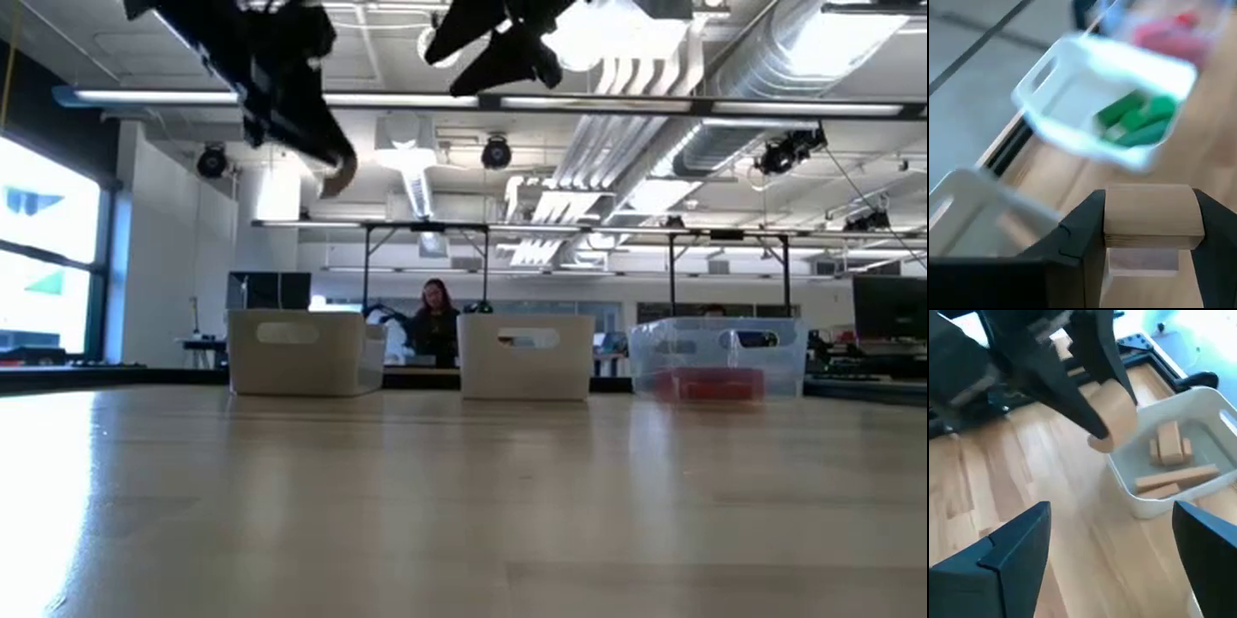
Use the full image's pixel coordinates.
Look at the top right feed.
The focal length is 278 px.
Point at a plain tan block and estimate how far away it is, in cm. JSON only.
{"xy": [1153, 224], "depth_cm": 8.6}
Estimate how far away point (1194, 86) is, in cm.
44.2
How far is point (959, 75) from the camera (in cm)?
173.7
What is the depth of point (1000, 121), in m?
1.526
